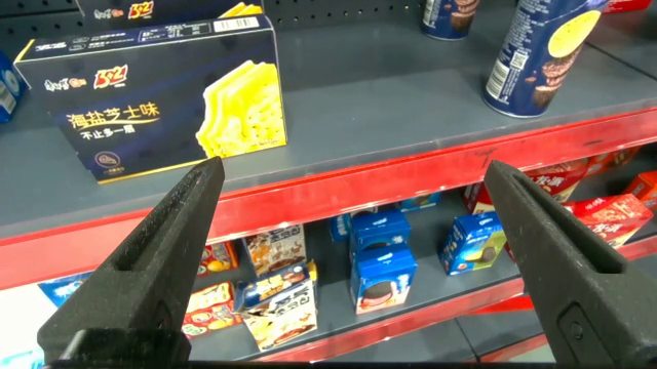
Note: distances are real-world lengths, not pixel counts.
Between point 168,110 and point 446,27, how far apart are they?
1.234 ft

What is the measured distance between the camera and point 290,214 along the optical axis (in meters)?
0.284

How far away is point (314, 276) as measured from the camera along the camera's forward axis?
0.501 m

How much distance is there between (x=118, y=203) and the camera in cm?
25.1

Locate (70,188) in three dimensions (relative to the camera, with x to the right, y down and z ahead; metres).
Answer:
(-0.204, -0.002, 0.261)

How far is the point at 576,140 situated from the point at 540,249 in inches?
13.06

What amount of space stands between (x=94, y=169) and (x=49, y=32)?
0.246 meters

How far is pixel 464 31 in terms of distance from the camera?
17.64 inches

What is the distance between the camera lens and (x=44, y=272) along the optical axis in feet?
0.812

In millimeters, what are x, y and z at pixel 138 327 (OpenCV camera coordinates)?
(-39, 28, 68)

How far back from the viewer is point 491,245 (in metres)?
0.603

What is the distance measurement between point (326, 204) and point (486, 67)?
284 millimetres

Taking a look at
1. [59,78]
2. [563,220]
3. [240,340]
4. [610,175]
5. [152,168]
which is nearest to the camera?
[563,220]

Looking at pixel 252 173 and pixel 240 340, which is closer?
pixel 252 173

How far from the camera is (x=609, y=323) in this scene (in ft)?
0.227

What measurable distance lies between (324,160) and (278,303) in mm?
281

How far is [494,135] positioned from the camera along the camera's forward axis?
32.8cm

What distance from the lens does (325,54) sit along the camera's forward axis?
41.9 centimetres

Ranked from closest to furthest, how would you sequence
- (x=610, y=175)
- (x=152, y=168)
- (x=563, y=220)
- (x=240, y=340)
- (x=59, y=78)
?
1. (x=563, y=220)
2. (x=59, y=78)
3. (x=152, y=168)
4. (x=240, y=340)
5. (x=610, y=175)

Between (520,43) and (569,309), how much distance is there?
29.0 cm

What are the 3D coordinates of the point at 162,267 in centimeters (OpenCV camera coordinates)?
(-4.0, 1.8, 7.9)

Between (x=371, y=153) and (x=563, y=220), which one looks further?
(x=371, y=153)

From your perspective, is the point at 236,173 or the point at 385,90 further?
the point at 385,90
